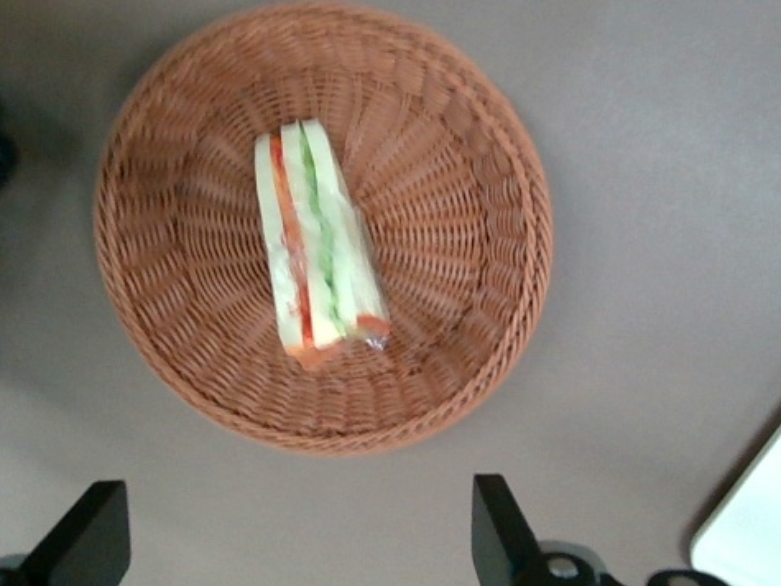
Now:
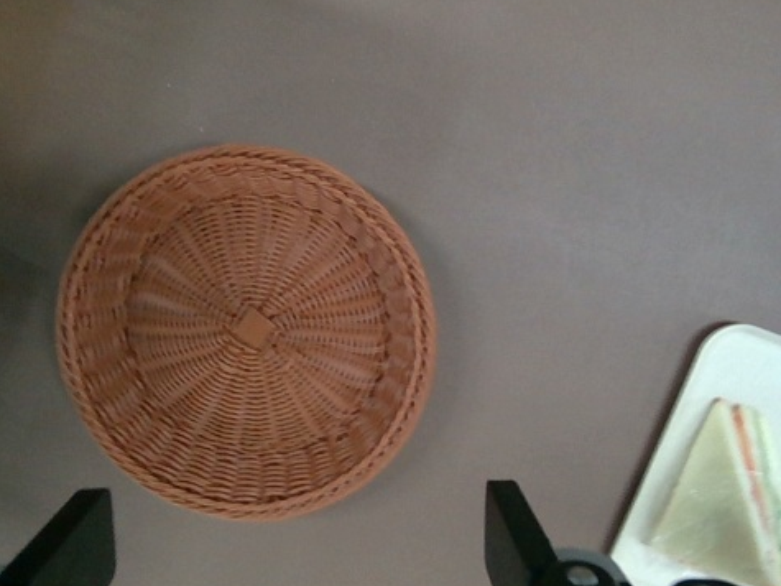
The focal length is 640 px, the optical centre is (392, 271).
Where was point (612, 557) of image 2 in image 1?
[701, 536]
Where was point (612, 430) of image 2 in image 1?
[731, 400]
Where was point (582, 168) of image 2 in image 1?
[764, 78]
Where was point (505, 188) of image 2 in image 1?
[658, 94]
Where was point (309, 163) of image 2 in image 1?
[422, 34]
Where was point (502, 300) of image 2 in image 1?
[628, 234]
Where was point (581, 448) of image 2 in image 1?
[689, 416]
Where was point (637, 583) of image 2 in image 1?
[723, 567]
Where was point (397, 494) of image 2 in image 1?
[467, 439]
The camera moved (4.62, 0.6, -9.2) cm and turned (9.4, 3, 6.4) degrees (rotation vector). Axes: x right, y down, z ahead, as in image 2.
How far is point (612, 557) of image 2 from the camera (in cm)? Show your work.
Match in image 1: (701, 536)
Lens distortion: small
With the camera's turn undone = (701, 536) rotated by (-9.4, -3, -6.4) degrees = (719, 622)
Shift in x = 719 - 612 = 107 px
Pixels from centre = 719 - 392 = 327 px
Depth = (focal length * move right - pixels from centre * move ahead) / shift = (640 * 4.62 - 327 * (-9.2)) / 107 = (2956.8 - (-3008.4)) / 107 = 5965.2 / 107 = 55.7 cm
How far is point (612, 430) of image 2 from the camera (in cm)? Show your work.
Match in image 1: (731, 400)
Lens distortion: small
With the camera's turn undone = (731, 400) rotated by (-9.4, -3, -6.4) degrees = (721, 470)
Shift in x = 721 - 612 = 109 px
Pixels from centre = 721 - 392 = 329 px
Depth = (focal length * move right - pixels from centre * move ahead) / shift = (640 * 4.62 - 329 * (-9.2)) / 109 = (2956.8 - (-3026.8)) / 109 = 5983.6 / 109 = 54.9 cm
